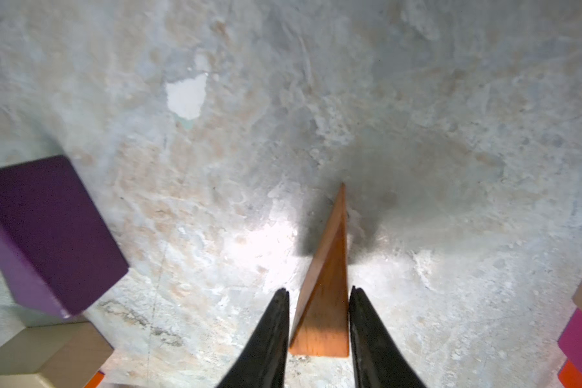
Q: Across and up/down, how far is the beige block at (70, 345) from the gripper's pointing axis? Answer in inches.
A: 5.7 in to the left / 1.7 in down
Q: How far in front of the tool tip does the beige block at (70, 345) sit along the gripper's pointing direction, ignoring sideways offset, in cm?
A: 1.3 cm
